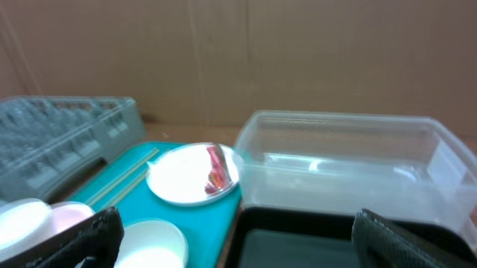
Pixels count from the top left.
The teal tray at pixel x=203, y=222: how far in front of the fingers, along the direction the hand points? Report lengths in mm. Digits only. 215
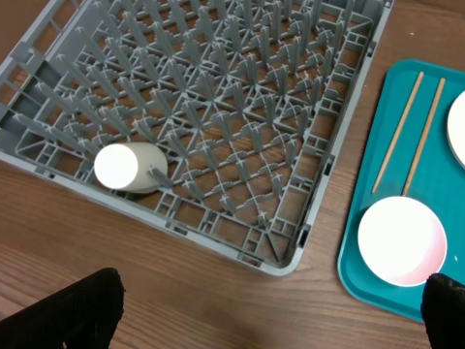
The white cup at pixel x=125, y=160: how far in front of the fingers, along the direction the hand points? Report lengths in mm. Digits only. 289
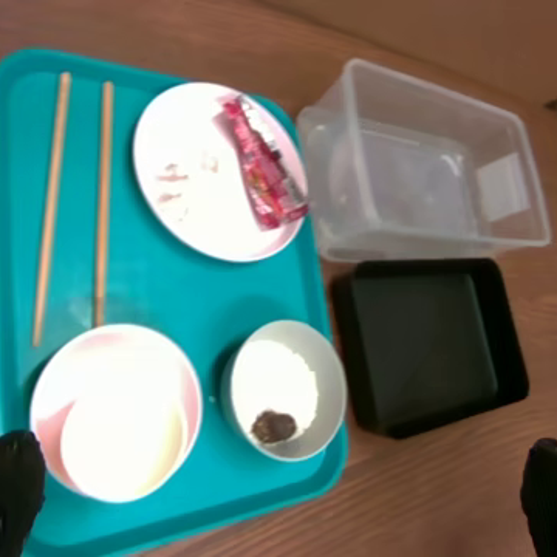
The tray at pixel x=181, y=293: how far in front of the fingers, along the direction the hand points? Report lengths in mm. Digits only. 330
